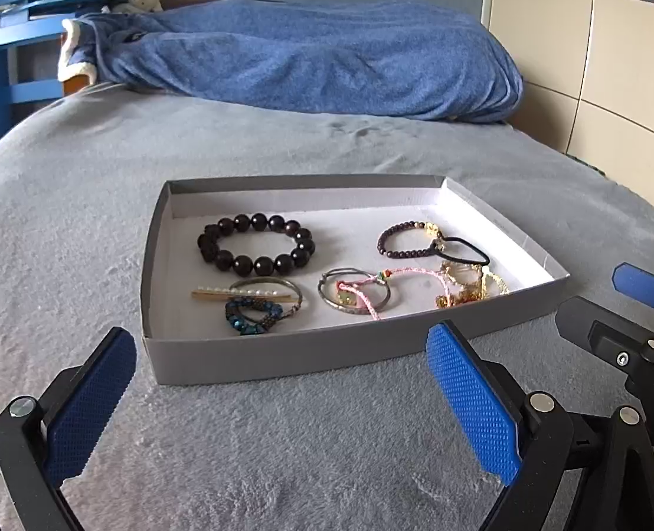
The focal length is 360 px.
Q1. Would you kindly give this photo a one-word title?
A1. Trinkets

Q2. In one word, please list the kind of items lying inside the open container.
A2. Jewellery

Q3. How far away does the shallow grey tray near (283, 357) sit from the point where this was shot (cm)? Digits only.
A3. 17.3

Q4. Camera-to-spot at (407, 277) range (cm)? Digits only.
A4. 27.8

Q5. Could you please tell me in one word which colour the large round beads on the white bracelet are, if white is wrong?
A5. Black

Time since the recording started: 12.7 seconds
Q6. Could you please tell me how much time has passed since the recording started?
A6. 12.7 seconds have passed since the recording started.

